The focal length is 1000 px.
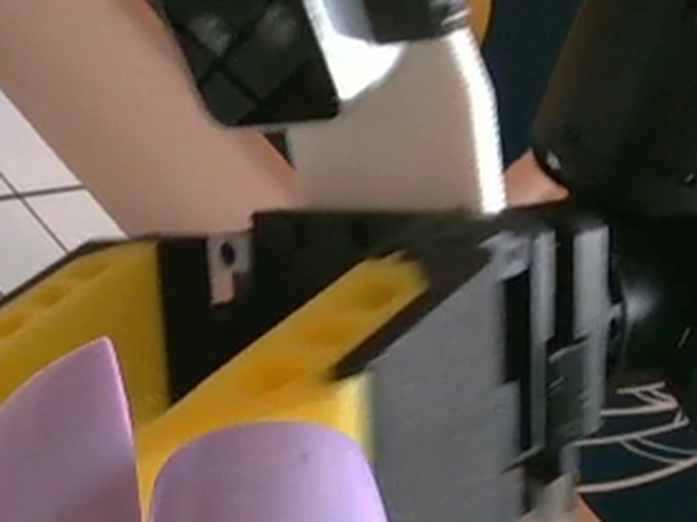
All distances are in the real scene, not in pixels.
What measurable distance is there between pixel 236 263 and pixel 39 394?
14.8 centimetres

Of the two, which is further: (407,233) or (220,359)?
(220,359)

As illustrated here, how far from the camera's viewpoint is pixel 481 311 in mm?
158

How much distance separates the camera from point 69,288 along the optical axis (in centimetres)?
20.7

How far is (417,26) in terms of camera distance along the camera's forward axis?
19.1cm

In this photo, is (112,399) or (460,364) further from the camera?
(460,364)

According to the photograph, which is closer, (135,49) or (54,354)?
(54,354)

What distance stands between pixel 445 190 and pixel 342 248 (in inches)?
0.95

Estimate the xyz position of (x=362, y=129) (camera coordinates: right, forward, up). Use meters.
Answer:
(0.003, 0.211, 0.026)

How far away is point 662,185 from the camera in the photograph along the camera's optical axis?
0.807 ft

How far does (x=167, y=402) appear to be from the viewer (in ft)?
0.706

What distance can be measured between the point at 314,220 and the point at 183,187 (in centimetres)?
60.6

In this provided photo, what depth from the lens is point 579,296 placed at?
187 mm

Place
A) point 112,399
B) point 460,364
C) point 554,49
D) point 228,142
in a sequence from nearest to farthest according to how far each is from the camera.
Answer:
point 112,399
point 460,364
point 554,49
point 228,142

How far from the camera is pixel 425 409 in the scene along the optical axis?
0.490 ft

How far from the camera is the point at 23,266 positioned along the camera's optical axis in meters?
0.588

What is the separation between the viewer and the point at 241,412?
0.454 feet

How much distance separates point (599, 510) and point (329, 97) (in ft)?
2.100

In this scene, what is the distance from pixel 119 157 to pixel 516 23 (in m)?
0.320

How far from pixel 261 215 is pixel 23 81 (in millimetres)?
664

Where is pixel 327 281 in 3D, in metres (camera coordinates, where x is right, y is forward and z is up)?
(-0.005, 0.209, -0.005)

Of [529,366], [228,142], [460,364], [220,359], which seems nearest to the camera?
[460,364]

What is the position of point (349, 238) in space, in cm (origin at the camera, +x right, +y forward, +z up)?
(0.0, 20.4, 0.4)
